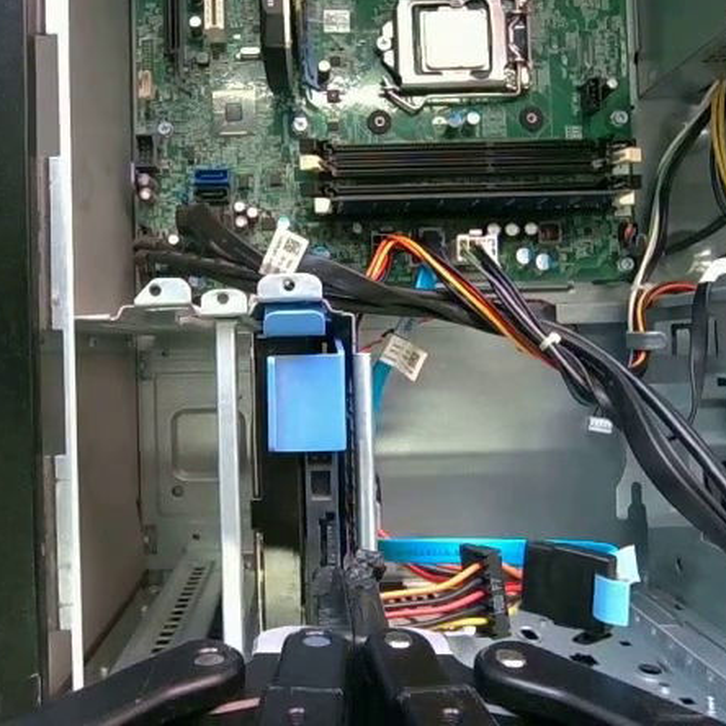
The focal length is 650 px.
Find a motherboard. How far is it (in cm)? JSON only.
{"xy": [340, 92], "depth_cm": 31.7}
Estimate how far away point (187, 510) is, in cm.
32.7
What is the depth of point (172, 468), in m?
0.327
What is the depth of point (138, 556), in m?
0.299
